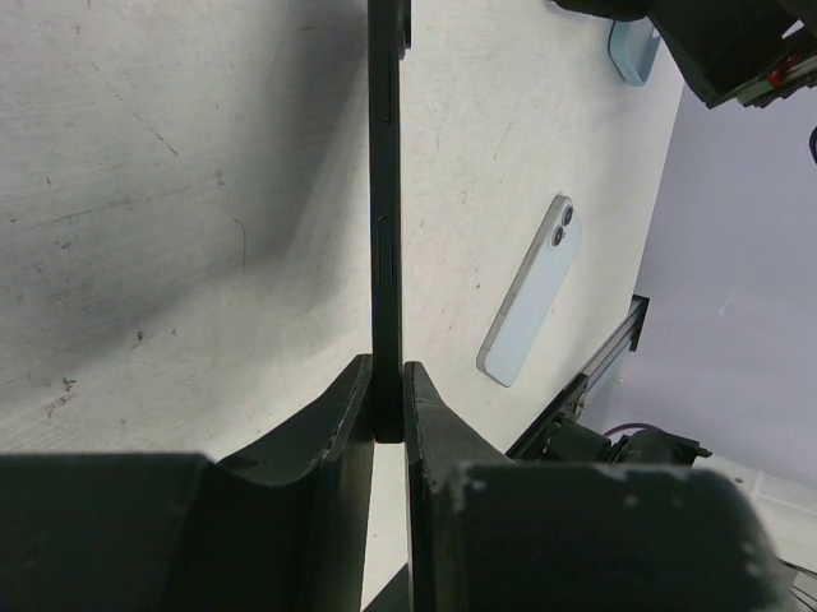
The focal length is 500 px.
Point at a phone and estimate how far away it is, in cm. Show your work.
Position in the image: (554, 249)
Endpoints: (491, 378), (574, 208)
Size in the image = sqrt((574 - 491)^2 + (378 - 208)^2) = 189 px
True size ≈ 14.4 cm
Distance from the camera = focal length * true size / size in the image = 500 * 14.4 / 189 = 38.1 cm
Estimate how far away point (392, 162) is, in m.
0.13
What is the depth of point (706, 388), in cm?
72.4
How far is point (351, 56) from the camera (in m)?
0.19
